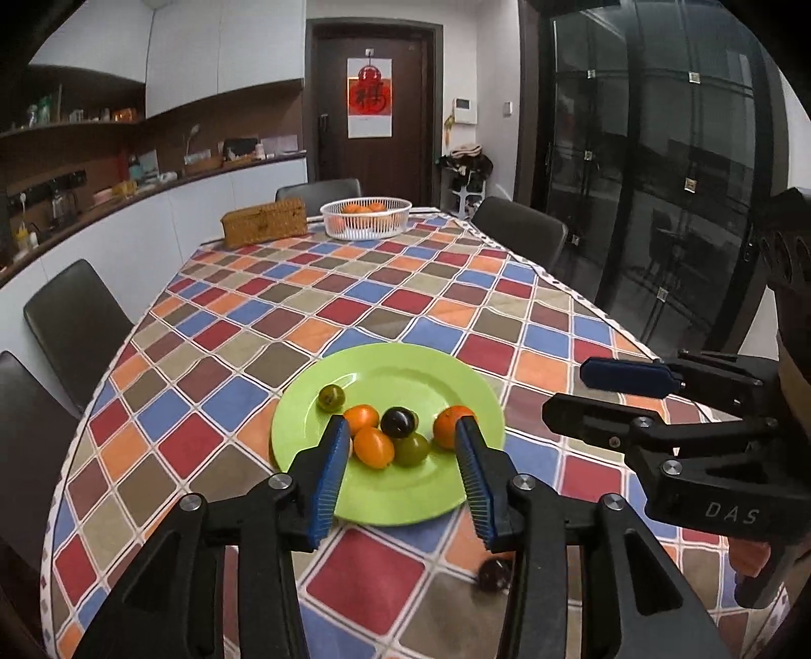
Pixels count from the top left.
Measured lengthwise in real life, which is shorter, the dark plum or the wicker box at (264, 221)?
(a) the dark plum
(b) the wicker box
a
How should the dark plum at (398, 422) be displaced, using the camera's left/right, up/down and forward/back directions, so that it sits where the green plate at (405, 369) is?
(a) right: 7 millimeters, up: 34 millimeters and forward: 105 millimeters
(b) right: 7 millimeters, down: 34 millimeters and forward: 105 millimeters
a
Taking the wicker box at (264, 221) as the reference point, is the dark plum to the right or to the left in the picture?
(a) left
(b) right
b
